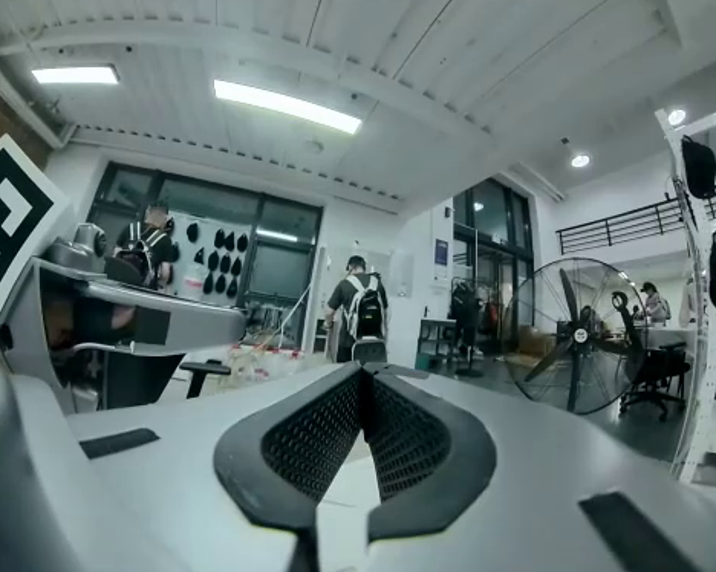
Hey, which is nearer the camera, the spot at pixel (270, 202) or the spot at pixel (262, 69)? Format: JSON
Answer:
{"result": "spot at pixel (262, 69)"}
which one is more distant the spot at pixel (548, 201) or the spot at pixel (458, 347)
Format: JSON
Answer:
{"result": "spot at pixel (548, 201)"}
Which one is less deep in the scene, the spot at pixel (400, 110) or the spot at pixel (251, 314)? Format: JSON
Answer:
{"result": "spot at pixel (400, 110)"}
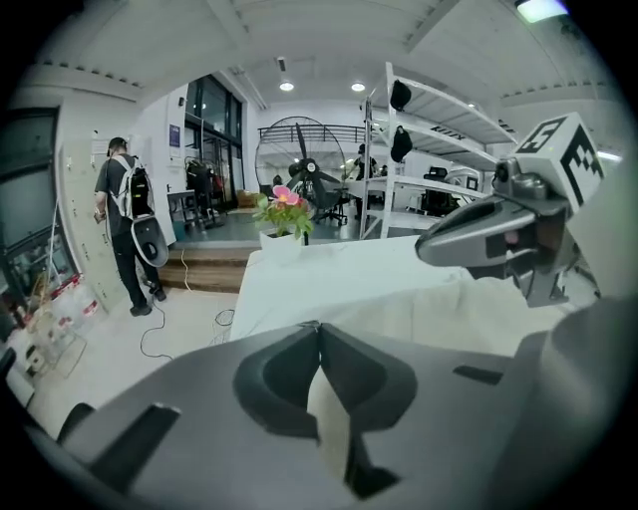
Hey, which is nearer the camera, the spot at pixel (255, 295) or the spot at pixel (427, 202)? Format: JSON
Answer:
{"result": "spot at pixel (255, 295)"}
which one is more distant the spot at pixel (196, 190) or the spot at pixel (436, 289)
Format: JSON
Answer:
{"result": "spot at pixel (196, 190)"}
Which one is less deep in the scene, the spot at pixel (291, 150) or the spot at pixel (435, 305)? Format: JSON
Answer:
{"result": "spot at pixel (435, 305)"}
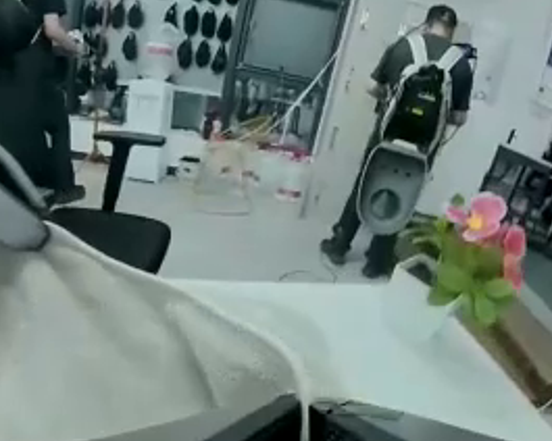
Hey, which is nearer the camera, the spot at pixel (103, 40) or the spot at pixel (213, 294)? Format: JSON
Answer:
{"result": "spot at pixel (213, 294)"}
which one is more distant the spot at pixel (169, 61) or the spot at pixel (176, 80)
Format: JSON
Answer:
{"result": "spot at pixel (176, 80)"}
